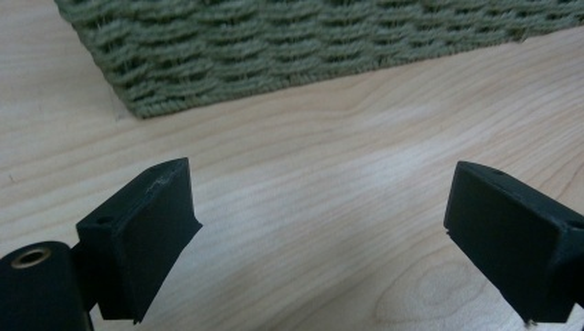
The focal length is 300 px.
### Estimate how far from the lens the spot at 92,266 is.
approximately 6.3 centimetres

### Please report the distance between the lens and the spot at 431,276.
approximately 11.9 centimetres

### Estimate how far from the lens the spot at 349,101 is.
approximately 16.8 centimetres

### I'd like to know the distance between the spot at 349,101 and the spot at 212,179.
approximately 8.6 centimetres

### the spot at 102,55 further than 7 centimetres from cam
yes

